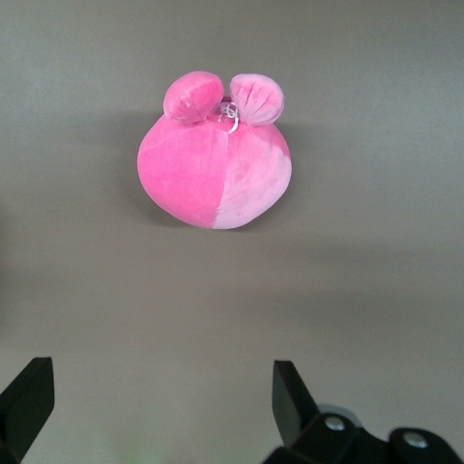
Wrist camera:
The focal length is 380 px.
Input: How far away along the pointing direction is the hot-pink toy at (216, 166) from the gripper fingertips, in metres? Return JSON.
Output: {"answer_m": 0.235}
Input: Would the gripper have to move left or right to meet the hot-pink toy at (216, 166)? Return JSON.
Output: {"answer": "right"}
